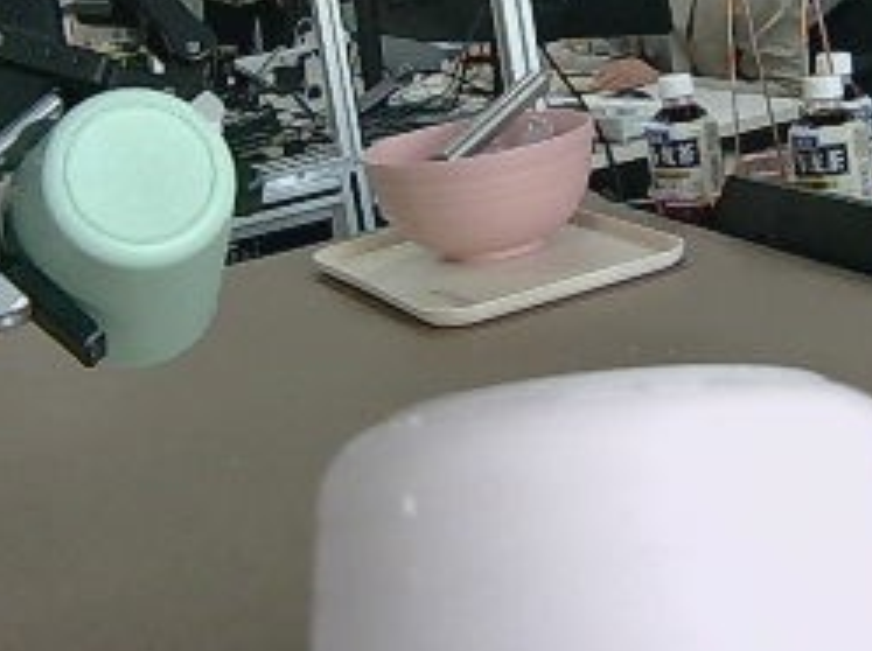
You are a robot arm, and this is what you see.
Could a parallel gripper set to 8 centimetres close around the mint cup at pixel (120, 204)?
Yes.
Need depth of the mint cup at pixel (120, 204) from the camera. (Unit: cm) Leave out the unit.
48.7
